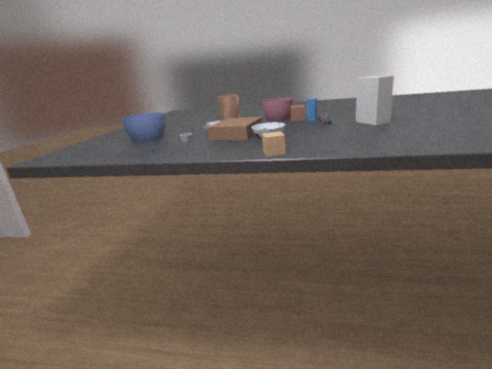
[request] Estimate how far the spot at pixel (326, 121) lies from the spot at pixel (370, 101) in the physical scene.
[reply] 13.2 cm
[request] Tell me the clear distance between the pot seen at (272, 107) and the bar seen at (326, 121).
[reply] 9.6 cm
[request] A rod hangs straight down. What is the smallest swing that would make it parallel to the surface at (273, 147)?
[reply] 0°
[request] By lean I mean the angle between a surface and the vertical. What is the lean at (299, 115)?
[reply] 0°
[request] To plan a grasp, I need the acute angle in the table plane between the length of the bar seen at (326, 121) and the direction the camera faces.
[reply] 9°
